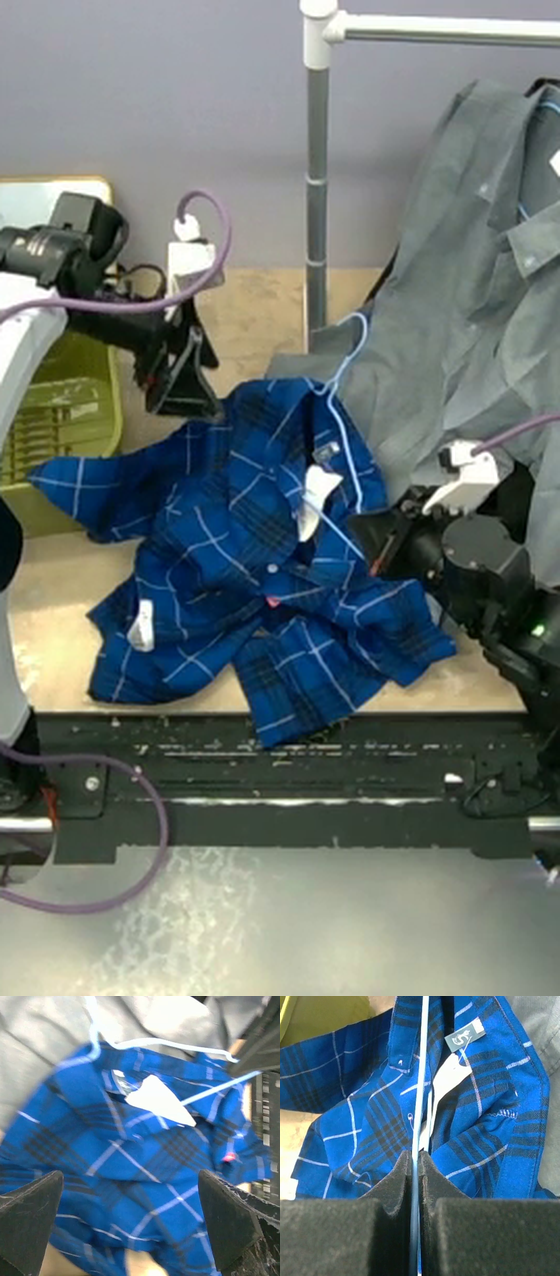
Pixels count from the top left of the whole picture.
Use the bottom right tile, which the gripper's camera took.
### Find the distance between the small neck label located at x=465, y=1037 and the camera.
Approximately 21.8 centimeters.

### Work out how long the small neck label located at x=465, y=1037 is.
About 3.3 centimeters.

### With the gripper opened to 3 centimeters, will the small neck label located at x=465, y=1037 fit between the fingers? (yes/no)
Yes.

